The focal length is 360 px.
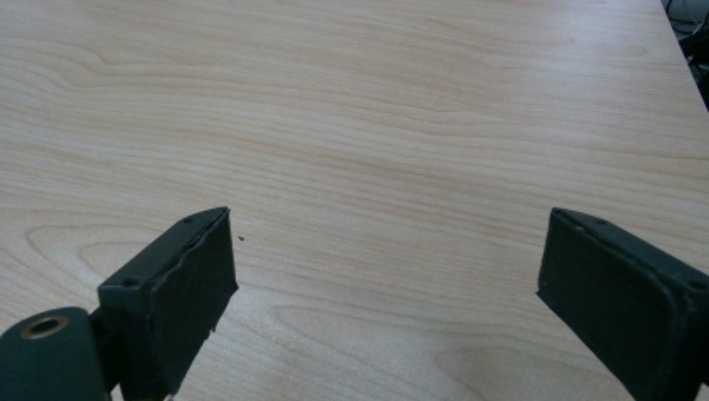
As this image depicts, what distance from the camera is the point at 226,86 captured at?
0.21m

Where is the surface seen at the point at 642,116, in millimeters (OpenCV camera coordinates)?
(153, -44, 191)

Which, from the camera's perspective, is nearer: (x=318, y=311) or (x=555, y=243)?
(x=555, y=243)

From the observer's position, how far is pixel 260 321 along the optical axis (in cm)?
13.0

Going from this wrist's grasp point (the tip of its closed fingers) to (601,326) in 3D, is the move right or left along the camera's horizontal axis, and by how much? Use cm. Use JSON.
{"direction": "right", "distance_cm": 4.0}

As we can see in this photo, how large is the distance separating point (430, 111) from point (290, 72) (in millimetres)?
89

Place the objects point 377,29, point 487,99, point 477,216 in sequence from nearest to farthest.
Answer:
point 477,216 < point 487,99 < point 377,29

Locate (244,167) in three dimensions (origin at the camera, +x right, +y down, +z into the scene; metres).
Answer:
(-0.052, -0.015, 0.174)

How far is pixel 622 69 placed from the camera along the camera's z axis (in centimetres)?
21.6

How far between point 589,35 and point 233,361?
0.921 feet

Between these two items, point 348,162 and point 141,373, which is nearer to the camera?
point 141,373

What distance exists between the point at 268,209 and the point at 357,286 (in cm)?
5.3

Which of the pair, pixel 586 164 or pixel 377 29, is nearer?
pixel 586 164

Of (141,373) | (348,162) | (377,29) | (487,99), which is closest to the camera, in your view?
(141,373)

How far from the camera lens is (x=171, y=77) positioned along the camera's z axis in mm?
220

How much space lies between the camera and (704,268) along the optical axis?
13.8 cm

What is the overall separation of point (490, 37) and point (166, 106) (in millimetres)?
207

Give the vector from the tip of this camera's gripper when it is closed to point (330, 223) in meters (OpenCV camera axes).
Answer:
(-0.019, 0.003, 0.042)

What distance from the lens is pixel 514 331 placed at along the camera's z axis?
0.411ft

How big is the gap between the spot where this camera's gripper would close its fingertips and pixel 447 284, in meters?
0.04

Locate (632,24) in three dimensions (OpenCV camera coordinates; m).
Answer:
(0.190, -0.120, 0.246)

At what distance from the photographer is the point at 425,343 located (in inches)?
4.87

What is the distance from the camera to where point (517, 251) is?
0.473 ft

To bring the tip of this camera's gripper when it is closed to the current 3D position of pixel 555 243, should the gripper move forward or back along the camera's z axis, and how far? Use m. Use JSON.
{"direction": "back", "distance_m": 0.029}

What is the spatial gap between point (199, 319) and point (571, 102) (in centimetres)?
21.0

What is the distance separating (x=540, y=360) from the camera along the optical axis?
0.392ft

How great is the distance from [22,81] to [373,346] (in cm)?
26.2
